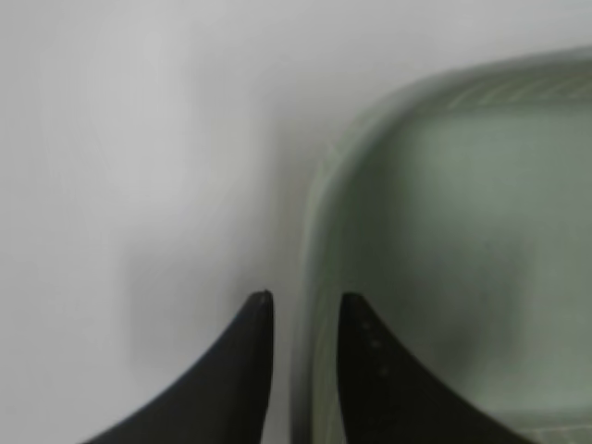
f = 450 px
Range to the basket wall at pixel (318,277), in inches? 6.3 inches
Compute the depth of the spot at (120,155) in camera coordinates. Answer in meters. 0.160 meters
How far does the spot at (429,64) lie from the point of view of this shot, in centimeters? 15.5 centimeters
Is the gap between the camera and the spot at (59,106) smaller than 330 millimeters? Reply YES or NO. YES
